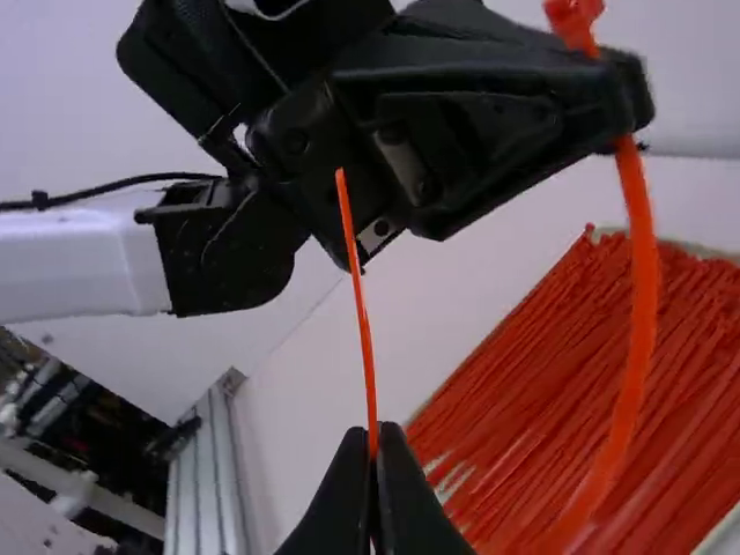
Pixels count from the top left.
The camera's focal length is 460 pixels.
- Please tell me the depth of pixel (14, 146) as seen from the camera. Tell me briefly.
- Roughly 620 millimetres from the viewpoint.
- What is the depth value of pixel (39, 36)? Tell me briefly.
- 597 millimetres from the camera.
- Please tell me the depth of pixel (689, 384) as seen from the camera. Answer in a sentence.
- I'd say 331 millimetres.
- What's the range from the camera to pixel (163, 413)? Answer in a sentence.
- Pixel (163, 413) sits about 807 millimetres away.
- Would you say pixel (68, 53) or pixel (91, 449) is farther from the camera? Answer in a sentence.
- Pixel (91, 449) sits farther back.
- I'd like the distance from the camera to pixel (339, 315). Tell me briefly.
- Approximately 770 millimetres.
